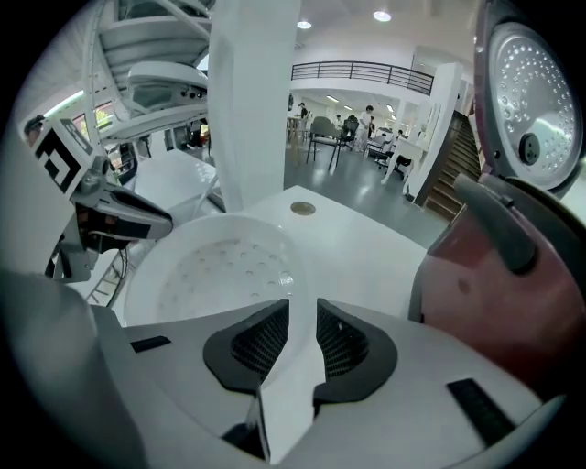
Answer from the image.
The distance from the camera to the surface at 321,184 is 181.8 cm.
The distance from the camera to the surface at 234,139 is 37.8 cm.
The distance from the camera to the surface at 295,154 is 218.7 cm.
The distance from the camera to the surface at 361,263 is 21.3 cm.
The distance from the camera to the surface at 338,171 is 222.1 cm.
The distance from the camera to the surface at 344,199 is 159.1 cm.
